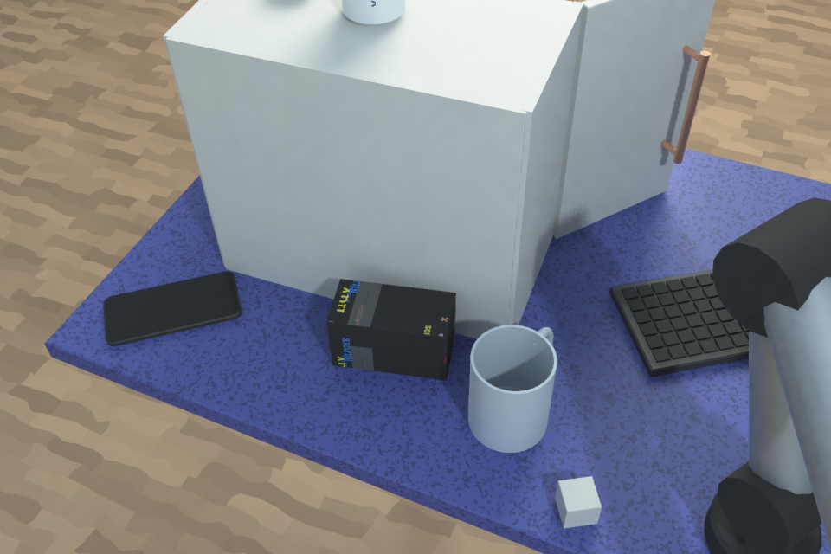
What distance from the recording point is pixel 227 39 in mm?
868

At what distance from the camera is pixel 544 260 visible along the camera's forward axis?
3.659ft

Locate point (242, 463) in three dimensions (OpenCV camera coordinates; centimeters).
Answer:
(-36.7, 39.6, 187.3)

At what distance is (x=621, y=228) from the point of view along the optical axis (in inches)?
45.36

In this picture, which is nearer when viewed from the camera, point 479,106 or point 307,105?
point 479,106

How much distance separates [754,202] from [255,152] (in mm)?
669

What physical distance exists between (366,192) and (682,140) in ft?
1.356

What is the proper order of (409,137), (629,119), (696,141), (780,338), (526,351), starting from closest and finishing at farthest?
(780,338) → (409,137) → (526,351) → (629,119) → (696,141)

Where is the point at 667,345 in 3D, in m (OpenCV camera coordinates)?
(0.287, 0.078, 1.001)

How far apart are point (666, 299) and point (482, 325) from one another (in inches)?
8.84

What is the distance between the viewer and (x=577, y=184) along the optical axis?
1083mm

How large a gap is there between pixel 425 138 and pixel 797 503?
0.461m

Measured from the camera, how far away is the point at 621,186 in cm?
113.3

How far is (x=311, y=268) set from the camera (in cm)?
105.2

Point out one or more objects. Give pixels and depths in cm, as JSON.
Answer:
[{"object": "phone", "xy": [170, 308], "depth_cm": 106.4}, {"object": "box", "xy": [392, 329], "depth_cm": 94.4}]

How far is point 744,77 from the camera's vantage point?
2.771 m

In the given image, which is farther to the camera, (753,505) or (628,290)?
(628,290)

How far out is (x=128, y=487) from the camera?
183.9cm
